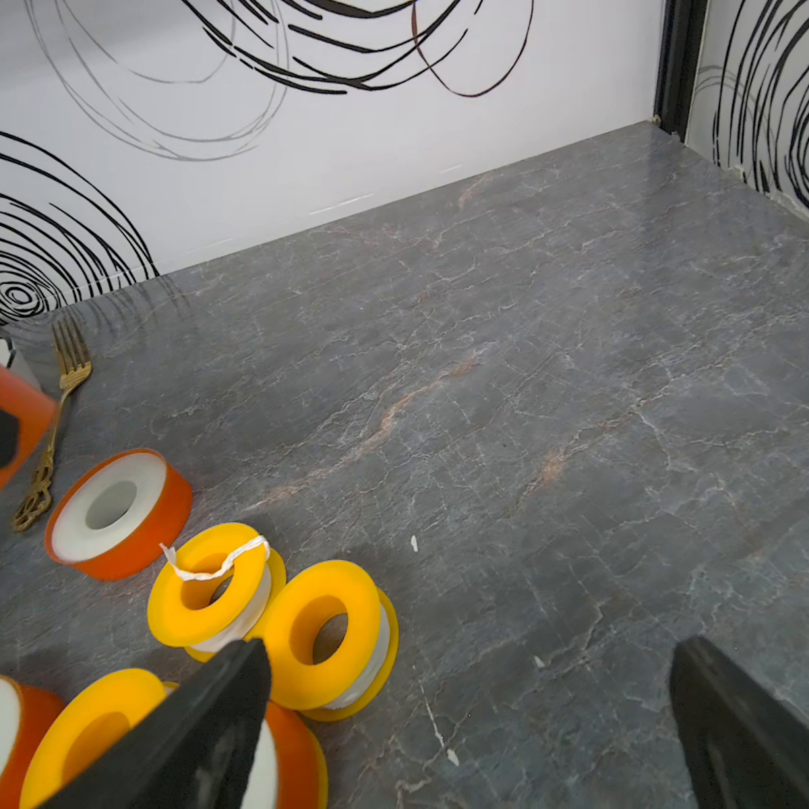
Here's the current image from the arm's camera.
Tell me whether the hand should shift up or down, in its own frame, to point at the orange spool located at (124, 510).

To aim directly at the orange spool located at (124, 510), the end effector must shift, in its own frame, down.

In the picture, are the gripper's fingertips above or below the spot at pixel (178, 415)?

In the picture, the gripper's fingertips are below the spot at pixel (178, 415).

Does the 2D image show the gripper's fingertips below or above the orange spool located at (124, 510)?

In the 2D image, the gripper's fingertips are below the orange spool located at (124, 510).

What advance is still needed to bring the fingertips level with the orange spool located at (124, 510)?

16.2 centimeters.

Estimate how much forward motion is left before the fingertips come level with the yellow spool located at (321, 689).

The yellow spool located at (321, 689) is 5.3 centimeters ahead.

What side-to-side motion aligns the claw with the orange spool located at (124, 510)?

21.8 centimeters to the left.

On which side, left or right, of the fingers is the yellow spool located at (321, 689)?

Left, that's it.

